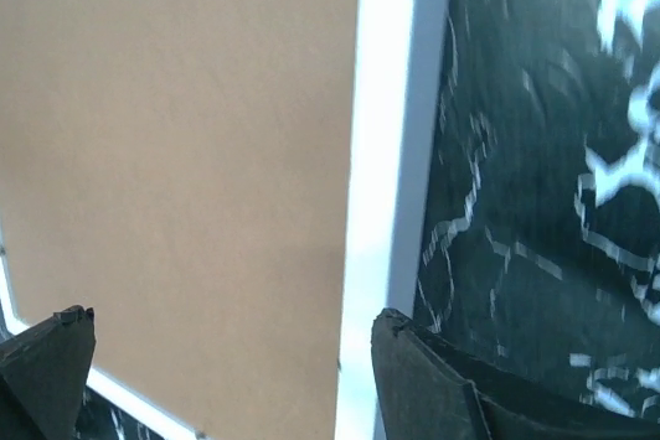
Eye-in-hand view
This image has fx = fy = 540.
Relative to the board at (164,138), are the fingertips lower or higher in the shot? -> lower
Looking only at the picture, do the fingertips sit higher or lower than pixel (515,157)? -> lower
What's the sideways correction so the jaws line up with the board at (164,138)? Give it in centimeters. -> left by 3.5 cm
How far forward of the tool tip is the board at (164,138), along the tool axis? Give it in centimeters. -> approx. 12.6 cm
